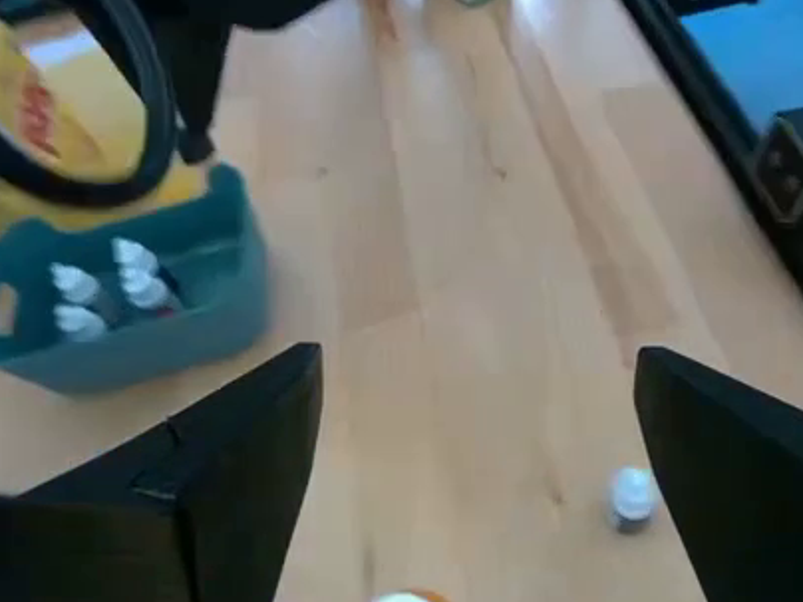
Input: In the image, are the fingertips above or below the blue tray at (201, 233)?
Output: Below
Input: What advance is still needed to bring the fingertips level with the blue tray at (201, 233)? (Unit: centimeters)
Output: Approximately 28.7 centimeters
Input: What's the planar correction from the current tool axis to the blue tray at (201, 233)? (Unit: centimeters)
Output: 14.6 centimeters to the left / 6.6 centimeters down
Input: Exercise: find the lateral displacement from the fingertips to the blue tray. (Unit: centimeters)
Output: 14.6 centimeters to the left
